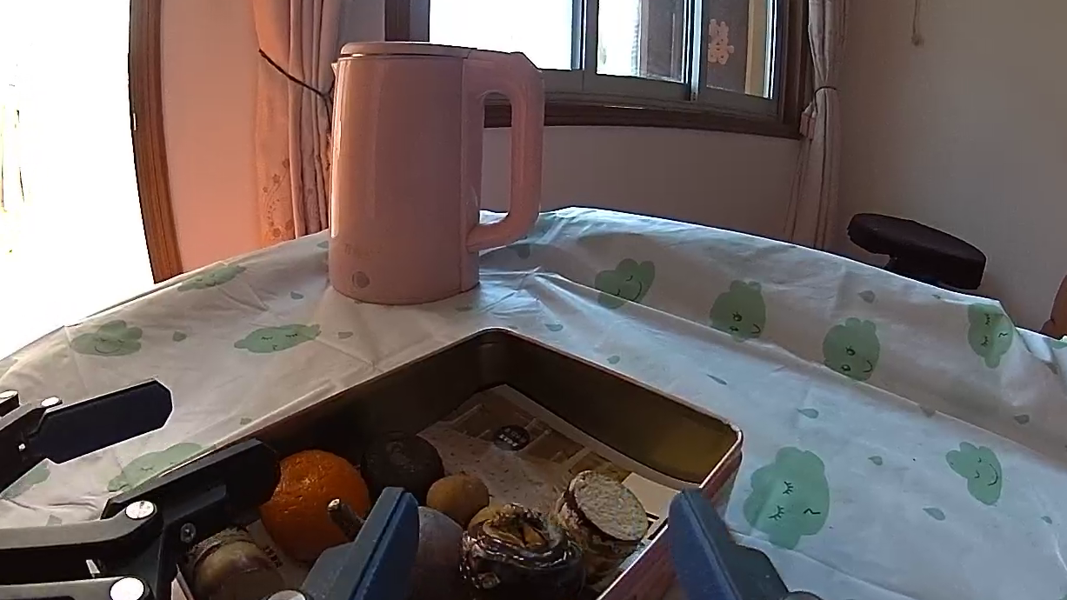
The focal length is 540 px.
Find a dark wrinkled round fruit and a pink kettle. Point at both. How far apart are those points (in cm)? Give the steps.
Dark wrinkled round fruit: at (396, 461), depth ~ 21.7 cm
Pink kettle: at (410, 233), depth ~ 40.7 cm
Offset across the image ~ 14.9 cm
Depth offset = 40.7 - 21.7 = 19.0 cm
Total distance = sqrt(offset across the image**2 + depth offset**2) = sqrt(14.9**2 + 19.0**2) = 24.1 cm
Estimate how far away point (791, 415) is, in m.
0.291
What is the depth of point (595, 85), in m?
1.374
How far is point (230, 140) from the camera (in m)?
0.839
